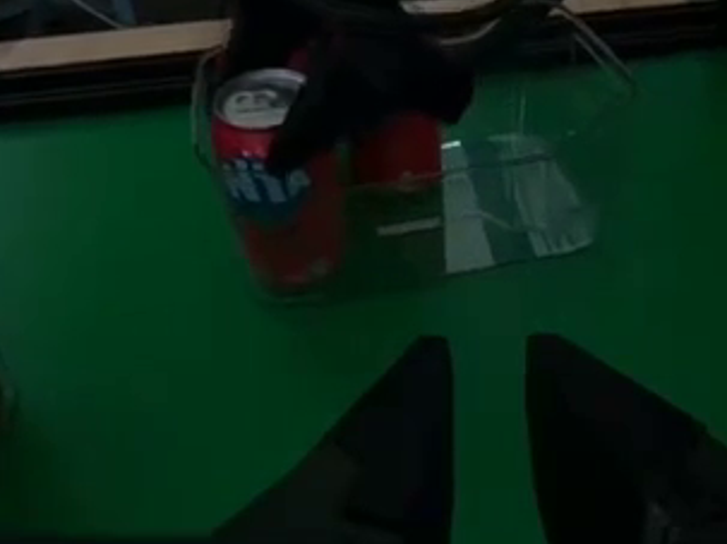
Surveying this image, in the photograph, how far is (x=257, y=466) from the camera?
39.7 centimetres

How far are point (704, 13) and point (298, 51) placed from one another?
451 mm

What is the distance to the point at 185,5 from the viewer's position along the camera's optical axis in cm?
272.2

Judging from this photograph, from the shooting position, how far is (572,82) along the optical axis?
65.1cm

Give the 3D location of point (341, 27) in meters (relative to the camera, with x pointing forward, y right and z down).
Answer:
(0.339, -0.009, -0.108)

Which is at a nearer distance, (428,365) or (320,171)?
(428,365)

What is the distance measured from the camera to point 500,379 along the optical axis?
16.54 inches

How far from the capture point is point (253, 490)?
388mm

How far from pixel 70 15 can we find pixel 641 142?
2720 mm

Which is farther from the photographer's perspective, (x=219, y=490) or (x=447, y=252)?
(x=447, y=252)

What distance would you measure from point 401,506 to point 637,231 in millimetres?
475

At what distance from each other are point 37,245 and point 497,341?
33.1cm

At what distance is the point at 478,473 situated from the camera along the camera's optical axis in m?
0.379

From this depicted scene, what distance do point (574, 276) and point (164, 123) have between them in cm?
38.1

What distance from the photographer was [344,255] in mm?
496

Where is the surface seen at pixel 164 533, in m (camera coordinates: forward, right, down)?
(0.375, -0.093, 0.122)

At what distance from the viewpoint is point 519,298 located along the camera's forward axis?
1.529 ft

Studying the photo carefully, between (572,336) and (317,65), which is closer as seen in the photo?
(317,65)

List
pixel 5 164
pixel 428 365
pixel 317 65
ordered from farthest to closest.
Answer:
pixel 5 164 → pixel 317 65 → pixel 428 365

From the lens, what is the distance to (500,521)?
0.358m

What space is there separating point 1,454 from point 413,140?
1.009 ft

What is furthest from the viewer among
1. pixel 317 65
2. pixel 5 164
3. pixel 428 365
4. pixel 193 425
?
pixel 5 164

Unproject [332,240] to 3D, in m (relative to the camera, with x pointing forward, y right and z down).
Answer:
(0.469, -0.018, -0.019)
